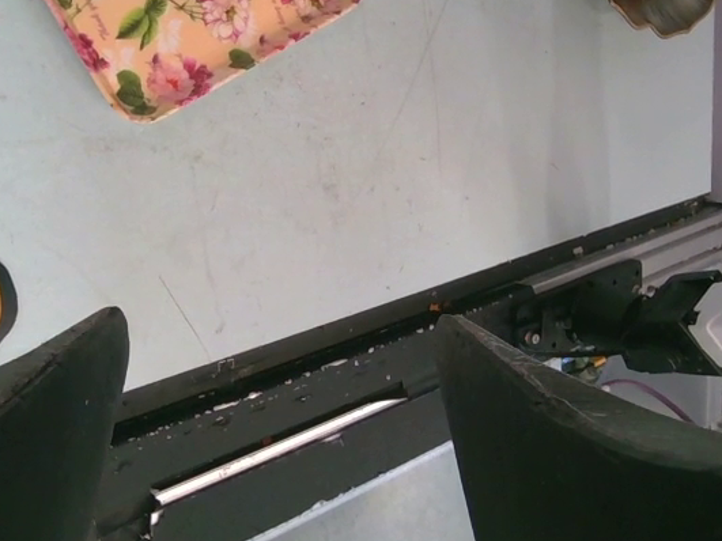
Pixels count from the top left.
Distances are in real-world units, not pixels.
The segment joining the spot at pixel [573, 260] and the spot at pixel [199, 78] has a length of 443mm.
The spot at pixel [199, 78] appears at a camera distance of 379mm.
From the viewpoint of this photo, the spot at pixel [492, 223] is 568mm away.
